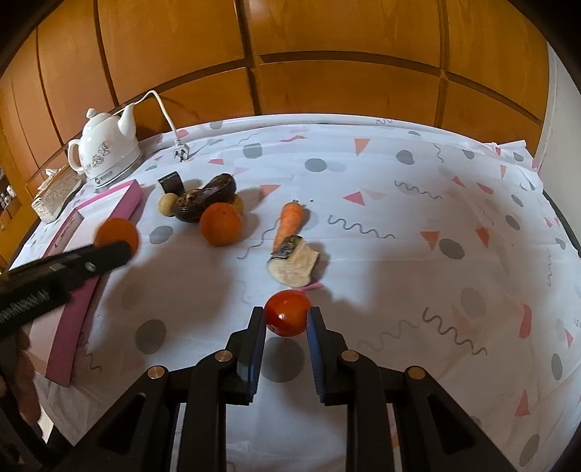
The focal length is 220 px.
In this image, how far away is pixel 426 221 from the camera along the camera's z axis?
0.208 m

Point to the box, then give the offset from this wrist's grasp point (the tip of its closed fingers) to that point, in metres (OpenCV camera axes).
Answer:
[109,203], offset (-0.307, -0.122, 0.162)

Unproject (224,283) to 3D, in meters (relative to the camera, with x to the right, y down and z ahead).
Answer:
(-0.050, 0.025, 0.177)

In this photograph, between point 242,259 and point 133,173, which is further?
point 133,173

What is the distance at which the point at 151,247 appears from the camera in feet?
0.696

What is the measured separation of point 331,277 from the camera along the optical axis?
0.175 metres

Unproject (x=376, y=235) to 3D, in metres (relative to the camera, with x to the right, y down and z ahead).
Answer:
(0.087, -0.017, 0.201)

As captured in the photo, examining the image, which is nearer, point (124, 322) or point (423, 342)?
point (423, 342)

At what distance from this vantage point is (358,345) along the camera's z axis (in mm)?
136

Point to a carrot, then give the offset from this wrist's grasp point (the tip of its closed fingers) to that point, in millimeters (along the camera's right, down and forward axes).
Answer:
(289, 222), offset (3, -65, 75)

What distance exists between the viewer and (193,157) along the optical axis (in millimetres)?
367

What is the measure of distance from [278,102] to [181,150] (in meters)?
0.215

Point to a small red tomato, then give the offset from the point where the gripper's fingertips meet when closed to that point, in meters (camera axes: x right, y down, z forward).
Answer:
(289, 320), offset (0.001, 0.002, -0.006)

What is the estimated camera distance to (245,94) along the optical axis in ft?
1.208

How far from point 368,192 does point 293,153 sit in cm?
13.3

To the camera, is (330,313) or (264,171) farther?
(264,171)

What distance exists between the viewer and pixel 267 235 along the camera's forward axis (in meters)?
0.211

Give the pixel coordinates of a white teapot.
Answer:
[107,149]

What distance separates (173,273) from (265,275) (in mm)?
88

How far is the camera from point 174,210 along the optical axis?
0.226 m

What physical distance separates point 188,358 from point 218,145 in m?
0.382
